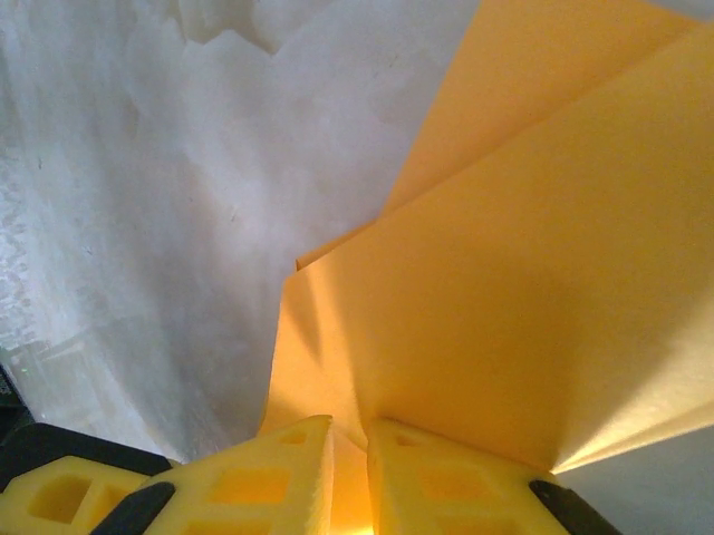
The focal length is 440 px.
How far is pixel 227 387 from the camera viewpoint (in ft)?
0.427

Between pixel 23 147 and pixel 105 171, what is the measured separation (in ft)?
0.314

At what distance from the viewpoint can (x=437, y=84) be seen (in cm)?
6.9

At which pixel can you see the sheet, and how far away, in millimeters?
(536,280), 63 millimeters

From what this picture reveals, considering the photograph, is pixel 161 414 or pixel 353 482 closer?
pixel 353 482

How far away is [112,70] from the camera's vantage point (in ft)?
0.457

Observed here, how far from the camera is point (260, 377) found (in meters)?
0.118

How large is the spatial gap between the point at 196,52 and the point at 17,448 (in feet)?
0.351

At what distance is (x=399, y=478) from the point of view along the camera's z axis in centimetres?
6.5

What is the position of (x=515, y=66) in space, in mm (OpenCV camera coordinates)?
(22, -29, 61)

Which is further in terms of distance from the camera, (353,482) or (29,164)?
(29,164)

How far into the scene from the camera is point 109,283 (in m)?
0.174

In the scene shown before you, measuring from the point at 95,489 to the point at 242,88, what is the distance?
10.2cm

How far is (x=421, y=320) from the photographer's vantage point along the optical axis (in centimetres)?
7.6

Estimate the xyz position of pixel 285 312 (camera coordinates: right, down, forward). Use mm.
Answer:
(-17, 9, 102)

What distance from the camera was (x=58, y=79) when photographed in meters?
0.169

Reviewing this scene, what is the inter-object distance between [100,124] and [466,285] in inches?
5.71
